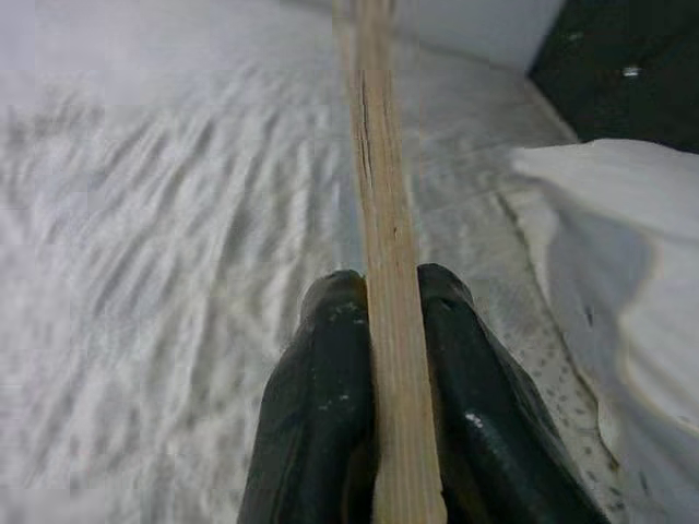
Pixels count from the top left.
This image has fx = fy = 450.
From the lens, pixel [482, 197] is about 65.1 centimetres away.
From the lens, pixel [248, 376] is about 33.5 centimetres away.
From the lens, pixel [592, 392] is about 40.7 centimetres away.
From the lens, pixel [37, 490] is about 24.9 centimetres away.
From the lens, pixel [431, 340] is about 6.6 centimetres away.
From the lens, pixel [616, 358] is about 37.3 centimetres away.
